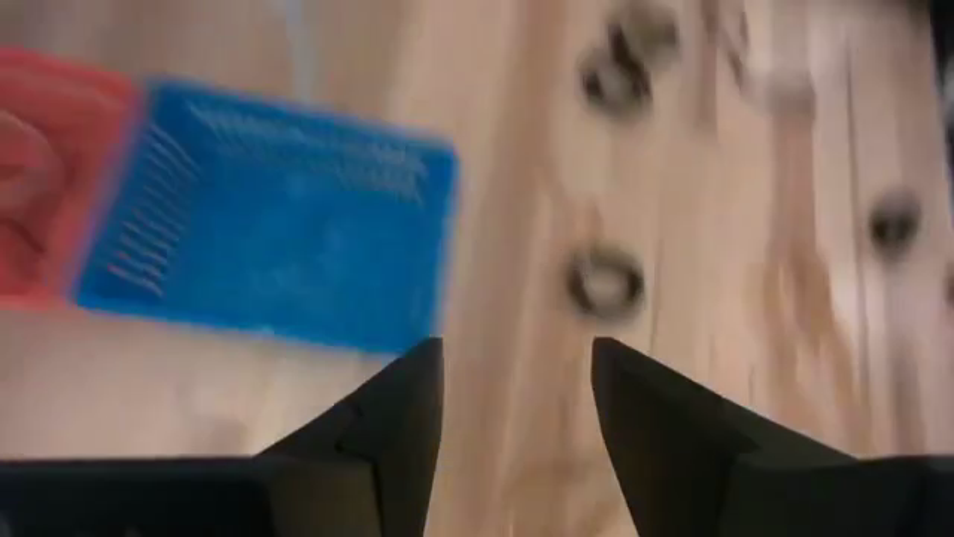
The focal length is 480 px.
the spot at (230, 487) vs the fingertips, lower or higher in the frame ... lower
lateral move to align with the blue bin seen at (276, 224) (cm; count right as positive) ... -12.9
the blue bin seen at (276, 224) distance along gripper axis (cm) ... 17.5
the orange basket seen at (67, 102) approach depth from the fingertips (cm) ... 16.2
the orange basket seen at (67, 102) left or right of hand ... left
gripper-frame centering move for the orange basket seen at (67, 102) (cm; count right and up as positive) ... -22.2, 5.4
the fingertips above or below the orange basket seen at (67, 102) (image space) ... below
